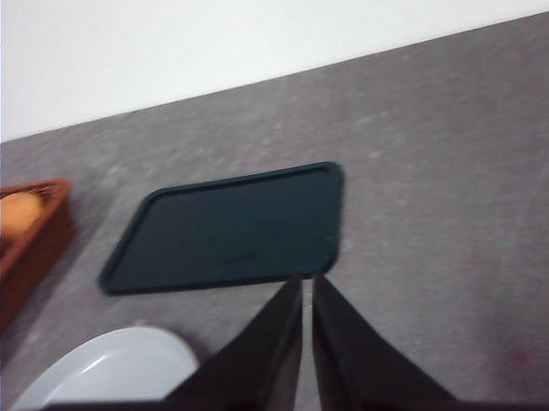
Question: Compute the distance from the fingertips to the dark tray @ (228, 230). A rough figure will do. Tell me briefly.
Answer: The dark tray @ (228, 230) lies roughly 0.34 m from the fingertips.

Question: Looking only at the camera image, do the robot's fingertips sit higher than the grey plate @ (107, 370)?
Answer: Yes.

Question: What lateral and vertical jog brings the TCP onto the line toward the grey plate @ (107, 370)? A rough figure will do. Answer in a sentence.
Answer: In its own frame, the gripper should go toward the grey plate @ (107, 370) by 0.17 m left and 0.21 m down.

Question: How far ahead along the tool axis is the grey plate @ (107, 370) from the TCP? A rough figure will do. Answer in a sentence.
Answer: Along where the gripper points, the separation between its tips and the grey plate @ (107, 370) is 0.18 m.

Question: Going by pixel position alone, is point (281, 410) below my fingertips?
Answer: Yes.

